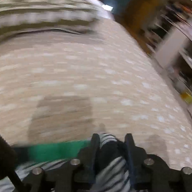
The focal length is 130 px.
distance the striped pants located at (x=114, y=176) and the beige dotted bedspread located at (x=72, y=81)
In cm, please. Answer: ~20.2 centimeters
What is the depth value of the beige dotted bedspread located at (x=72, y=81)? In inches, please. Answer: ~10.0 inches
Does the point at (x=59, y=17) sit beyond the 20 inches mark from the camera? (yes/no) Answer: No
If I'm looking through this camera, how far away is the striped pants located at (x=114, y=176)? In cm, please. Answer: ~8.5 centimeters
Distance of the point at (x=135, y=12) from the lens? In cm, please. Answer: ~222.9 centimeters
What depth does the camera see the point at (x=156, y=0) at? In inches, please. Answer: ~65.4 inches
